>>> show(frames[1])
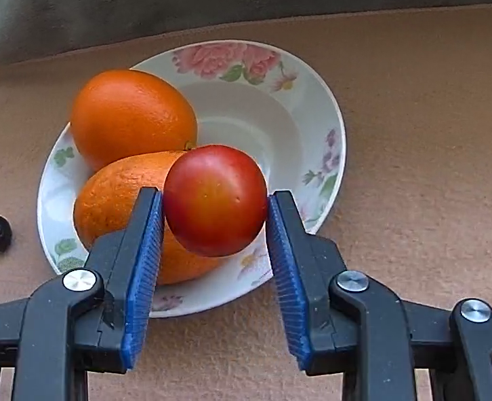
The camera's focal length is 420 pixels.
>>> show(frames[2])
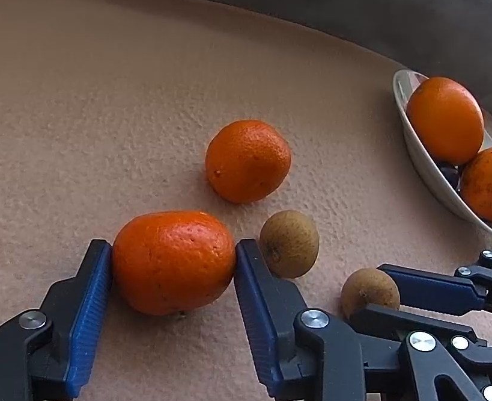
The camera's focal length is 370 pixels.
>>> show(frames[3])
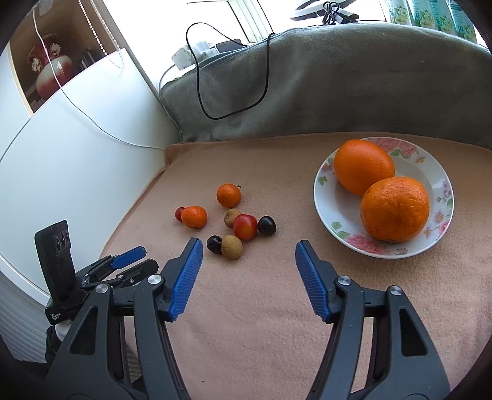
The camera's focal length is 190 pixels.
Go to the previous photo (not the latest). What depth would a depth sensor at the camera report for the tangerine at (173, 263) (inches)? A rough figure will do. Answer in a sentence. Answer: The camera sees the tangerine at (173, 263) at a depth of 4 inches.
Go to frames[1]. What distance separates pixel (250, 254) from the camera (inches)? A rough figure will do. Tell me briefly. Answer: The camera sees pixel (250, 254) at a depth of 8 inches.
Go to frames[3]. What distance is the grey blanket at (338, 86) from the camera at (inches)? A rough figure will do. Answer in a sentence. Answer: The grey blanket at (338, 86) appears at a camera distance of 8 inches.
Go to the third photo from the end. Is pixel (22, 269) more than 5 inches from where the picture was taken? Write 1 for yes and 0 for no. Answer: 1
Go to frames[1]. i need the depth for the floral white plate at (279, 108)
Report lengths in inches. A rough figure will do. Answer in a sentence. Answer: As far as I can tell, the floral white plate at (279, 108) is 9 inches from the camera.
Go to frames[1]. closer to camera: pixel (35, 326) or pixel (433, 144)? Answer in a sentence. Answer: For pixel (35, 326) versus pixel (433, 144), closer to the camera is pixel (35, 326).
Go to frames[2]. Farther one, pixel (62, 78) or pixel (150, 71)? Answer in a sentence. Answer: Comparing pixel (150, 71) and pixel (62, 78), the more distant object is pixel (150, 71).
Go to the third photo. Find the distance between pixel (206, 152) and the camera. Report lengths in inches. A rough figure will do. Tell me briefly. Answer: Measured from the camera, pixel (206, 152) is 18 inches away.
